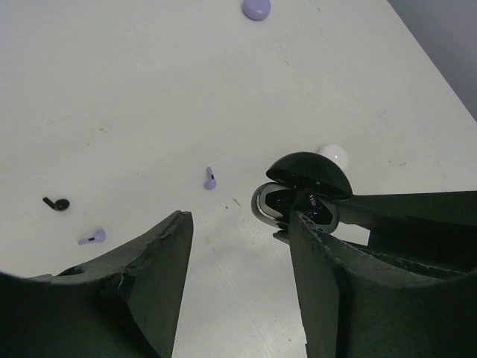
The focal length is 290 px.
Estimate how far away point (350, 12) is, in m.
0.569
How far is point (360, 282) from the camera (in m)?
0.061
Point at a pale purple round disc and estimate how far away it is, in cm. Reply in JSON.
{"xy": [257, 15], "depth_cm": 50.7}
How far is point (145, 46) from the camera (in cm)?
46.2
